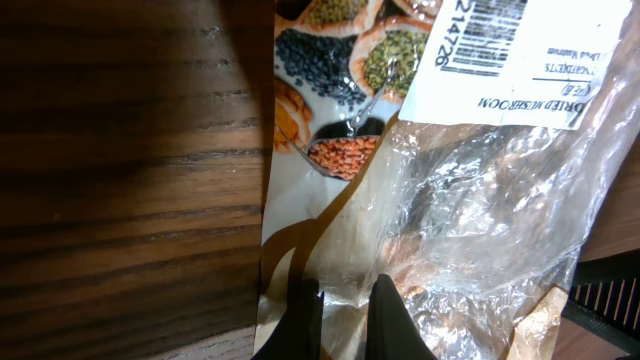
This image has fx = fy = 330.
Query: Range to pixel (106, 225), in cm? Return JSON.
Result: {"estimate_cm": 6}
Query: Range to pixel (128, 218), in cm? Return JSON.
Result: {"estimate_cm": 6}
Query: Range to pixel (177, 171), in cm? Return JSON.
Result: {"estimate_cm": 7}
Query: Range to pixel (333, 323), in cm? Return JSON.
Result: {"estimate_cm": 10}
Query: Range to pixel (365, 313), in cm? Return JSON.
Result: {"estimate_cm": 10}
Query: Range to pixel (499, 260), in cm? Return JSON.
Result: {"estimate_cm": 12}
